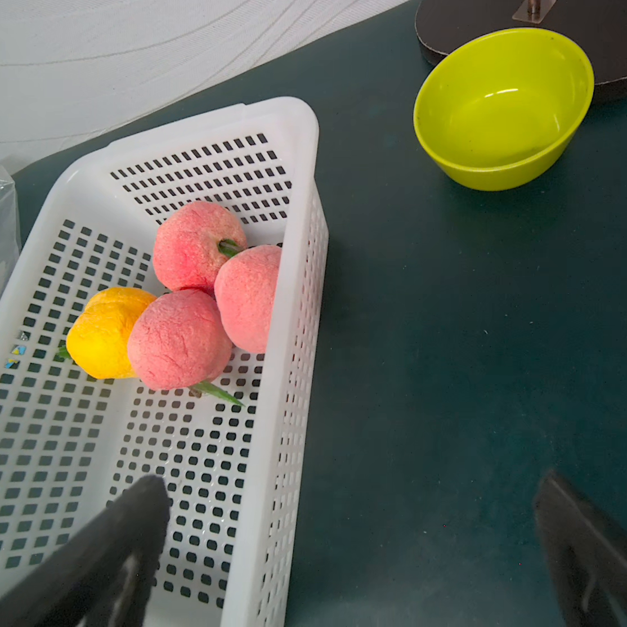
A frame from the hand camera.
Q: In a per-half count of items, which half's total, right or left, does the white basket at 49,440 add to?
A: left
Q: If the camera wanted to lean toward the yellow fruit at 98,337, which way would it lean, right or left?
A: left
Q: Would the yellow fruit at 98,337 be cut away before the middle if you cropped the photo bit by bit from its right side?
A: no
